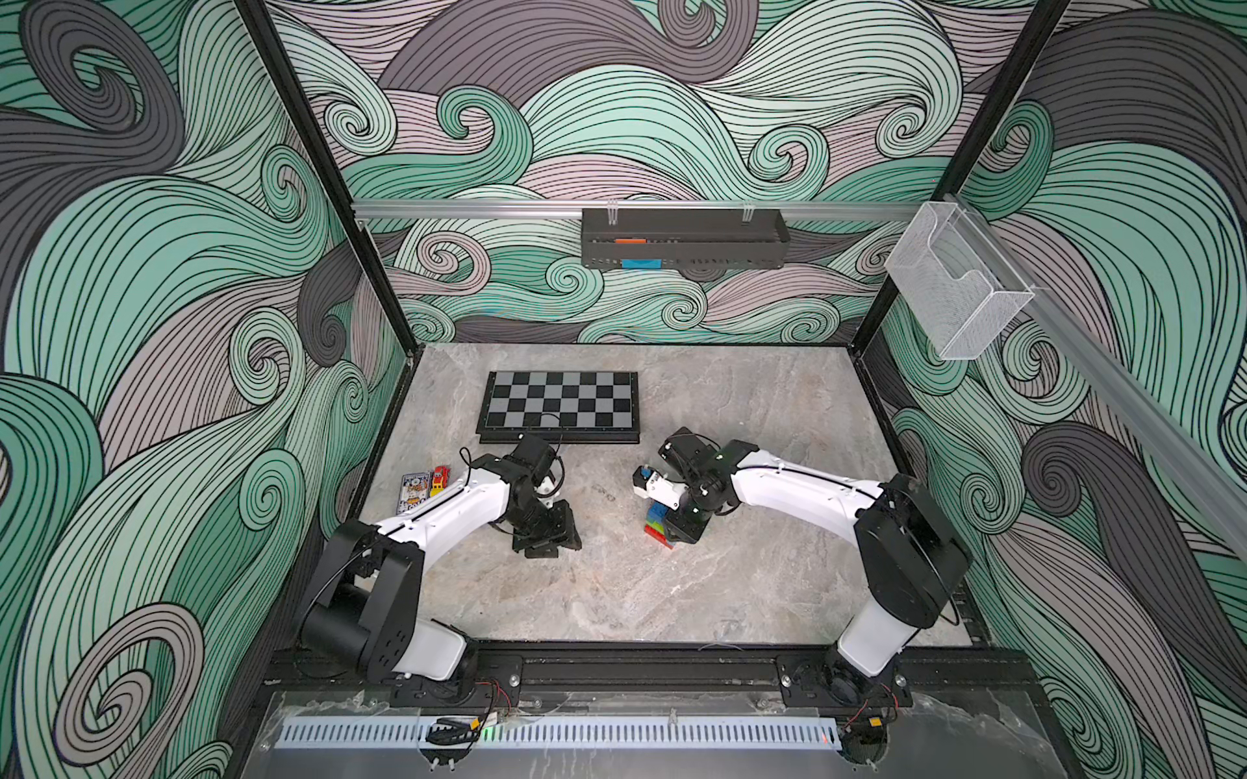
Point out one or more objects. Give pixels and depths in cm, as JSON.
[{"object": "black base rail", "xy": [969, 668], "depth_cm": 77.7}, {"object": "black grey chessboard", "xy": [579, 407], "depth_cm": 106.2}, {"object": "white perforated cable duct", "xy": [511, 731], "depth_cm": 71.0}]
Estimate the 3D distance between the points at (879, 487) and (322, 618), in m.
0.565
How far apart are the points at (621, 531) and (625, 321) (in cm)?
54.1
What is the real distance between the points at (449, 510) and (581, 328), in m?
0.773
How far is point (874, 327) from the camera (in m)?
1.199
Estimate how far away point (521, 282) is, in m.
1.141
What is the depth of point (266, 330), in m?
0.766
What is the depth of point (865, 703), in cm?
68.0
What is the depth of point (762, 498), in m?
0.603
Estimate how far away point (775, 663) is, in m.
0.767
